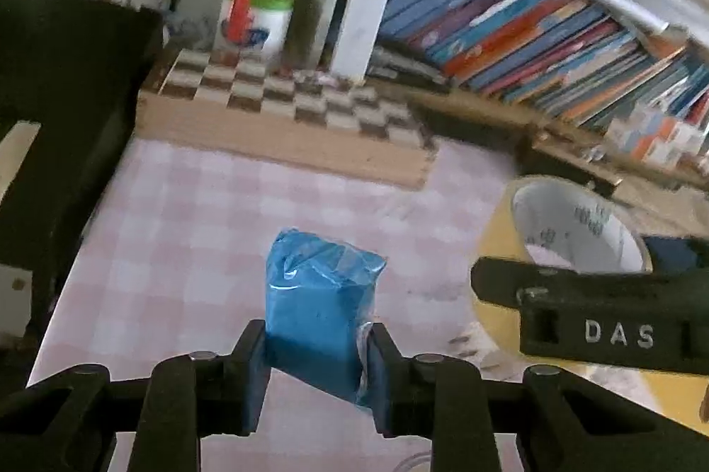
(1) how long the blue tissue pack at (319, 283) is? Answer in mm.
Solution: I make the blue tissue pack at (319, 283) about 38mm.
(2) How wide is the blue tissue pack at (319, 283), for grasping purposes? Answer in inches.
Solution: My estimate is 1.0in.
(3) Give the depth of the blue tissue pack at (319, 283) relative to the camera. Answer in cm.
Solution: It's 13.3cm away.
